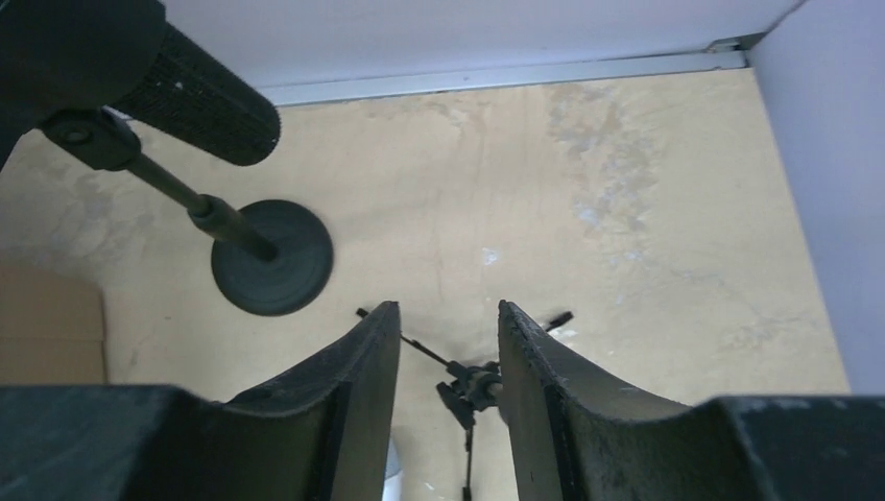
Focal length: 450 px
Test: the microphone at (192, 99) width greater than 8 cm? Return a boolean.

false

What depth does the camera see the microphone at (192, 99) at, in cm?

approx. 17.7 cm

